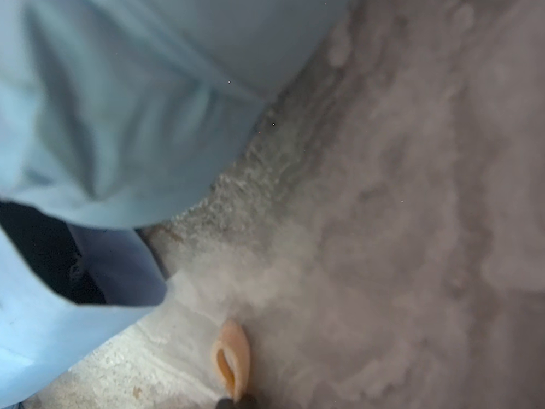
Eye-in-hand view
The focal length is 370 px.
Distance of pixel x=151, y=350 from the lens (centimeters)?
about 12.4cm
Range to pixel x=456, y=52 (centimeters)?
about 5.3cm
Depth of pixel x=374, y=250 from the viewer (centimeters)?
about 6.7cm
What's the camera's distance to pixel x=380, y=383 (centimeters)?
about 7.4cm
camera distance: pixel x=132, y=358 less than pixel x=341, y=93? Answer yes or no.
no
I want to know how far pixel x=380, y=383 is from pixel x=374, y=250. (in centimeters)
about 2.6cm
